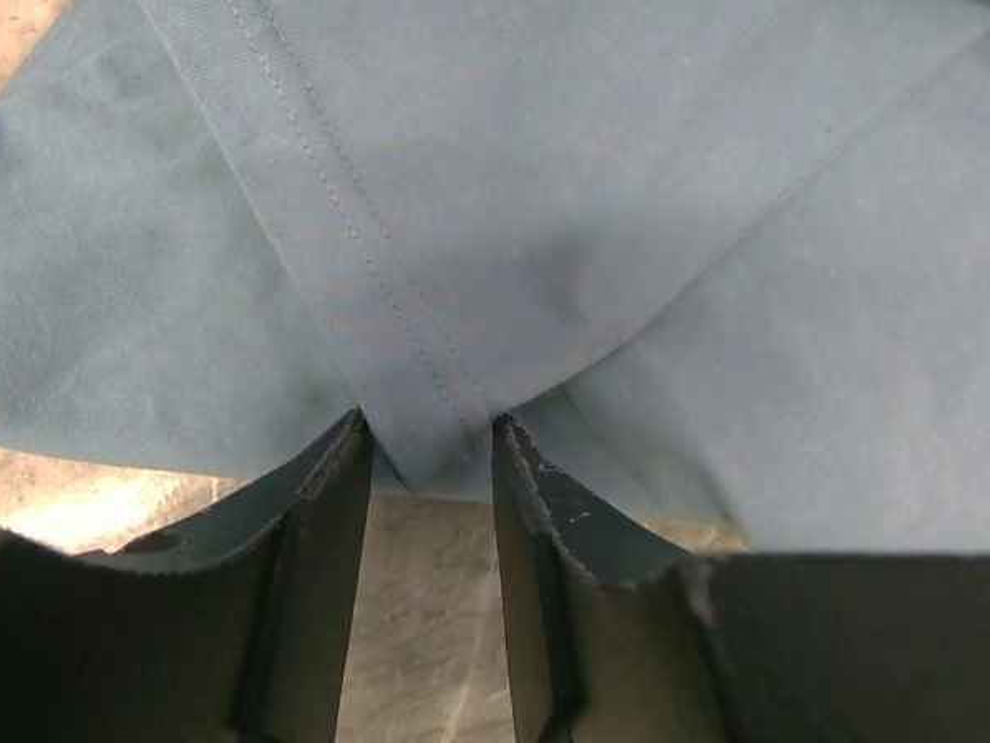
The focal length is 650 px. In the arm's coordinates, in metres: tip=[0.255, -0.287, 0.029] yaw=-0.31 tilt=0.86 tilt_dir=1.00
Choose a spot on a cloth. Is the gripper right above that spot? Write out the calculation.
Cloth: pixel (649, 203)
Going straight down, the gripper lands at: (431, 426)
Error right in the image ≈ 0.050 m
Error up in the image ≈ 0.052 m
Image right, in the arm's axes = (cos(yaw), sin(yaw)) = (cos(-0.31), sin(-0.31)) = (0.952, -0.305)
Image up, in the arm's axes = (-sin(yaw), cos(yaw)) = (0.305, 0.952)
Move = error right × image right + error up × image up = 0.050 × (0.952, -0.305) + 0.052 × (0.305, 0.952) = (0.063, 0.034) m
Target = tip + move = (0.255, -0.287) + (0.063, 0.034) = (0.318, -0.253) m
Length of the move = √(0.063² + 0.034²) = 0.072 m
Lined up (within 0.02 m)? 0.072 ≥ 0.02, so no
